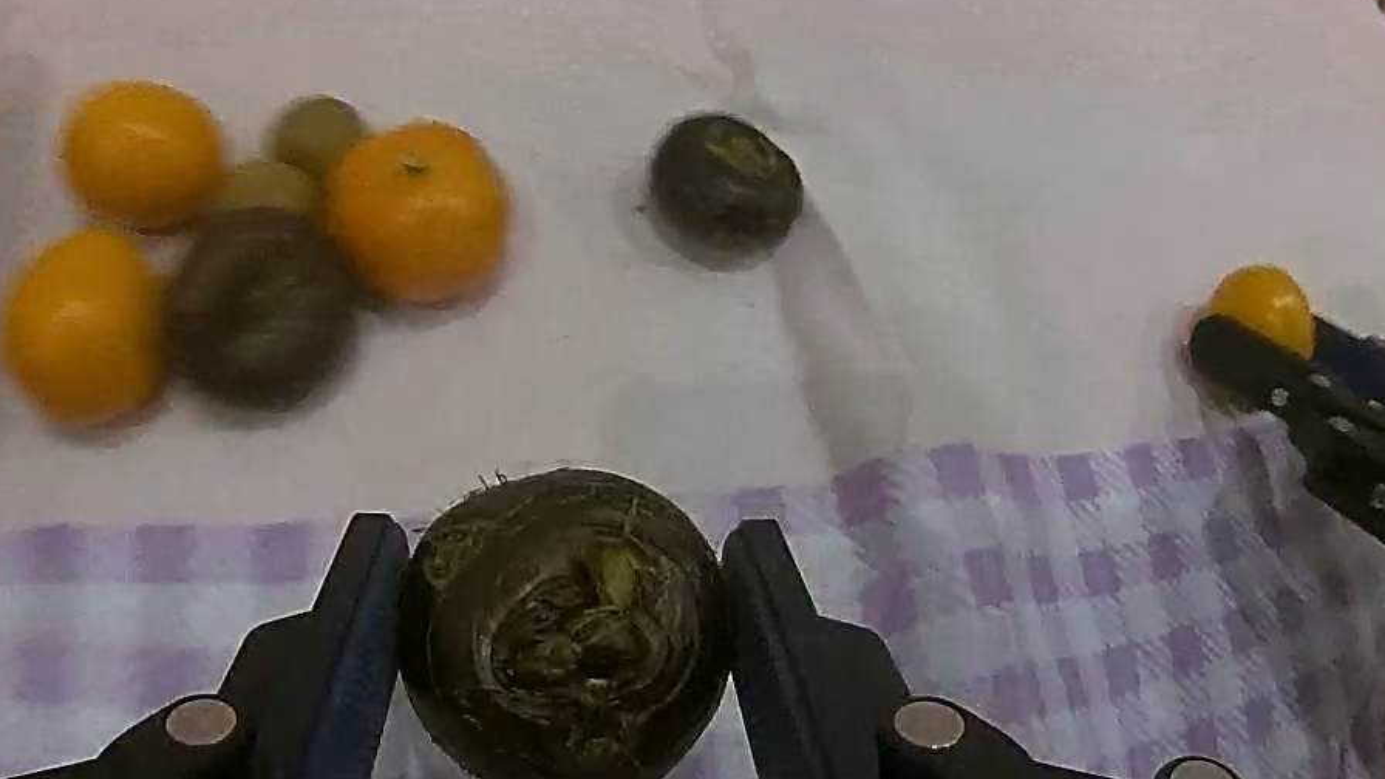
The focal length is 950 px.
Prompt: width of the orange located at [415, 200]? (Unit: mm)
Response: 37

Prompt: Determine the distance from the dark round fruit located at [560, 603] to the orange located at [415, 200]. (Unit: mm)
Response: 116

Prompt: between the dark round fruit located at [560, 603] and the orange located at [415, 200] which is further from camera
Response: orange

